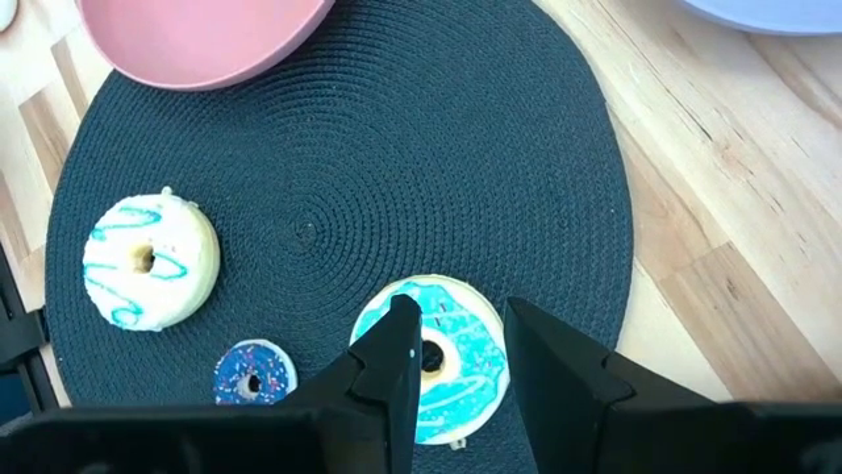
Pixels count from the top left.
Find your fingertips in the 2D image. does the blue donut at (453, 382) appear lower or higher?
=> lower
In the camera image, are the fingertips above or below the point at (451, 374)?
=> above
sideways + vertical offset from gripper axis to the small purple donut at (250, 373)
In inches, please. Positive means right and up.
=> -4.3, -4.0
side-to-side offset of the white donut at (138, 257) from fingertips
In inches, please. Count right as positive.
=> -7.1
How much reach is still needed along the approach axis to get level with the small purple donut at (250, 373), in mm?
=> 105
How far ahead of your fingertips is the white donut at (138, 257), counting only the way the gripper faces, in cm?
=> 13.9
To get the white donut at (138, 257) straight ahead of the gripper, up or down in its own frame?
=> down
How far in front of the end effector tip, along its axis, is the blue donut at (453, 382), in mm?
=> 74
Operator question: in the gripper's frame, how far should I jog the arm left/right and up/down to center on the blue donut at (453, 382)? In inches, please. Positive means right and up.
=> 0.2, -3.2
